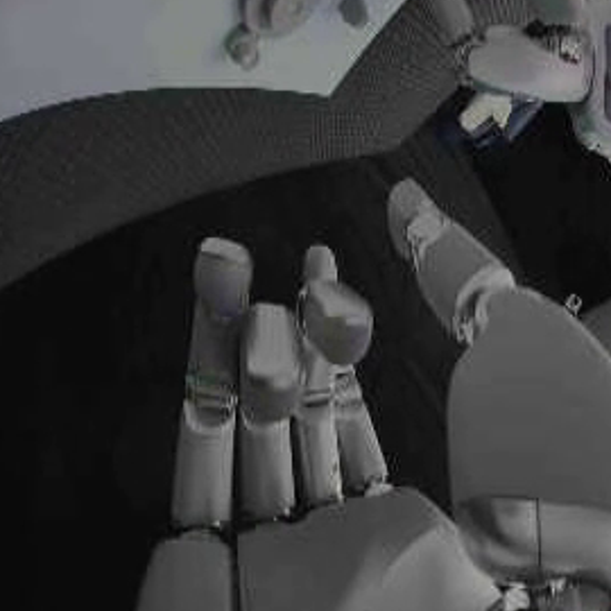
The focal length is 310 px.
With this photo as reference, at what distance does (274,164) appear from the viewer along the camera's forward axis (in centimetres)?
40.9

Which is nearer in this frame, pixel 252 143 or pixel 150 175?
pixel 150 175

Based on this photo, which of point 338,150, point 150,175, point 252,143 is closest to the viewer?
point 150,175

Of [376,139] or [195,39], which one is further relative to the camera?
[376,139]

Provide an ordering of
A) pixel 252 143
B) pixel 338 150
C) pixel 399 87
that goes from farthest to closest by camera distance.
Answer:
pixel 338 150 > pixel 399 87 > pixel 252 143

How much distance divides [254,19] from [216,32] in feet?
0.090

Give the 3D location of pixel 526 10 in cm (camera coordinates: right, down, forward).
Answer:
(35.4, -43.8, 34.6)

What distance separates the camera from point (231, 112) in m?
0.265

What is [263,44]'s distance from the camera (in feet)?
0.694

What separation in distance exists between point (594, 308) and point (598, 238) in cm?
49.4

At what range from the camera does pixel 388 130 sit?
57.0 cm

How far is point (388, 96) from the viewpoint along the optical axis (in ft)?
1.415

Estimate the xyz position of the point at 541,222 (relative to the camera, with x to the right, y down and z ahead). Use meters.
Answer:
(1.992, -0.608, 2.040)

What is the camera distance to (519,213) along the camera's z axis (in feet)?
7.105

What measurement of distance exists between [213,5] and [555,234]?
2.825 m

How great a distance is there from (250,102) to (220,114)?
0.031 meters

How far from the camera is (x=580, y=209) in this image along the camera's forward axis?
177.5 centimetres

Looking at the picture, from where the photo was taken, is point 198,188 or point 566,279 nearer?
point 198,188

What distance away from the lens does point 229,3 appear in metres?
0.162

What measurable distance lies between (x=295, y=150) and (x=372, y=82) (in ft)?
0.425

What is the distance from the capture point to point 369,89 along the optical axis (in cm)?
38.1

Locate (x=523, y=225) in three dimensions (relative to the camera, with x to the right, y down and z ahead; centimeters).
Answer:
(186.9, -59.6, 215.2)

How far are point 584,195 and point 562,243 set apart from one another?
15.81 inches
